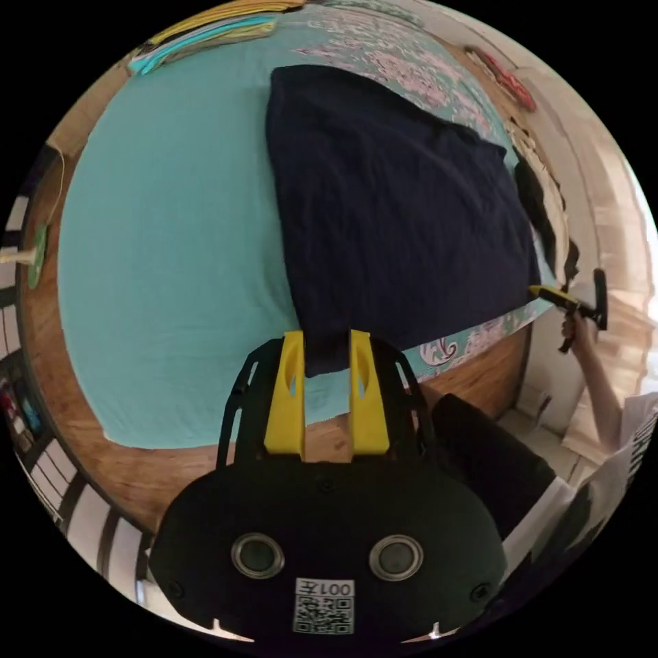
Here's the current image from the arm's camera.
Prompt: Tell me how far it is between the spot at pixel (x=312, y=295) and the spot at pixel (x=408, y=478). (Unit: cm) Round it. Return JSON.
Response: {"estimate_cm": 13}

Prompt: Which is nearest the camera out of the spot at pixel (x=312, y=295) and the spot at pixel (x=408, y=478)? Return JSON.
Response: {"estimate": "spot at pixel (x=408, y=478)"}

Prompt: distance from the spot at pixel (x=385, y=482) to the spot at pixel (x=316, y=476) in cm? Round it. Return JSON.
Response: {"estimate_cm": 2}

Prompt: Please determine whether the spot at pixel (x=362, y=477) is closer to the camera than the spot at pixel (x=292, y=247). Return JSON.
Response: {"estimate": true}

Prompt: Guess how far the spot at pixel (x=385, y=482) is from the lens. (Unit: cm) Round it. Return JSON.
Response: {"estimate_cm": 5}

